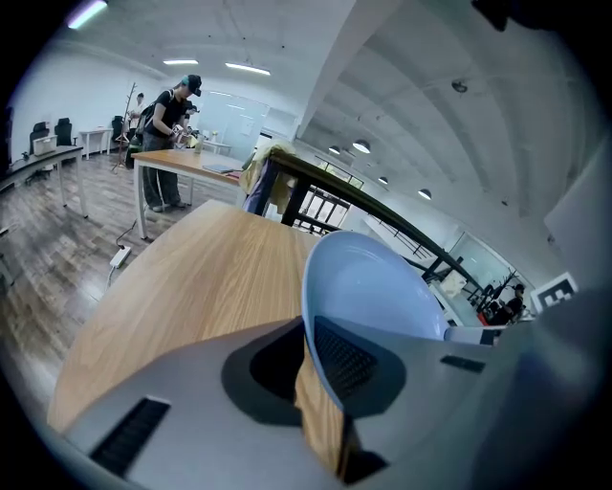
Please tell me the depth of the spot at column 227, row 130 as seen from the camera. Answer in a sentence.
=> Looking through the camera, the spot at column 227, row 130 is about 3.322 m away.
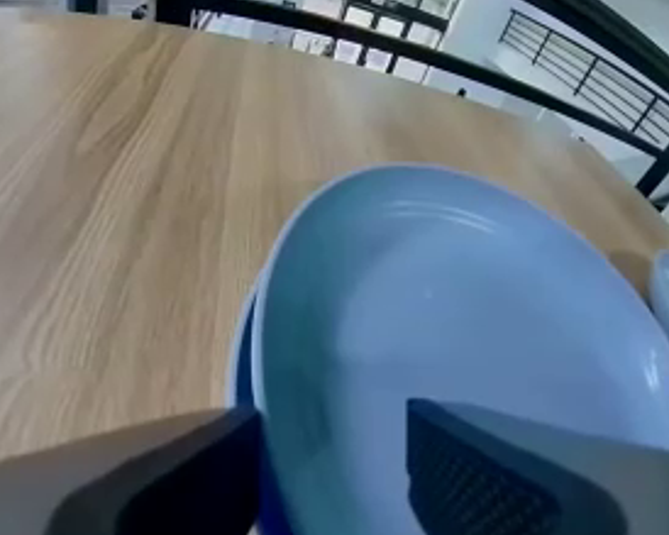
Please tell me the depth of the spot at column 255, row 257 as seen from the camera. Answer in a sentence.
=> Looking through the camera, the spot at column 255, row 257 is about 0.200 m away.
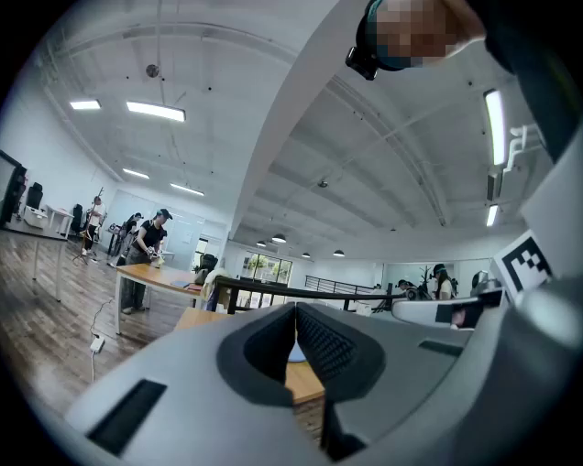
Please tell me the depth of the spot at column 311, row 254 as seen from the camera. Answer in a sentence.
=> Looking through the camera, the spot at column 311, row 254 is about 7.192 m away.
